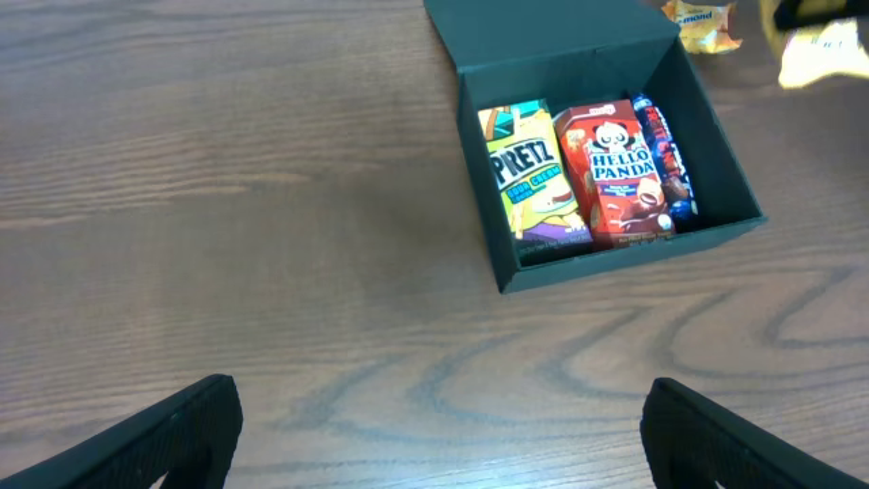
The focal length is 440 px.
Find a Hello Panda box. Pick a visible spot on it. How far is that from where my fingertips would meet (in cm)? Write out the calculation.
Where the fingertips would meet: pixel (433, 401), depth ≈ 9.5 cm
Hello Panda box: pixel (599, 129), depth ≈ 38.7 cm
Ahead = object depth - fingertip depth = 38.7 - 9.5 = 29.2 cm
Right of the fingertips ≈ 14.3 cm
Down from the fingertips ≈ -13.5 cm
Total distance = √(ahead² + right² + down²) = √(29.2² + 14.3² + (-13.5)²) = 35.2 cm
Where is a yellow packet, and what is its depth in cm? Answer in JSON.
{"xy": [701, 19], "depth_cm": 44.7}
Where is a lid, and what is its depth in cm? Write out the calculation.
Position in the image: (496, 31)
Opposite edges: (440, 35), (675, 35)
Apparent span = 675 - 440 = 235 px
Physical span ≈ 20.8 cm
Depth = focal length · physical span / apparent span = 440 · 20.8 / 235 = 38.9 cm
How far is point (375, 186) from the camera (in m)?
0.428
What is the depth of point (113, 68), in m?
0.475
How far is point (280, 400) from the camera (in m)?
0.371
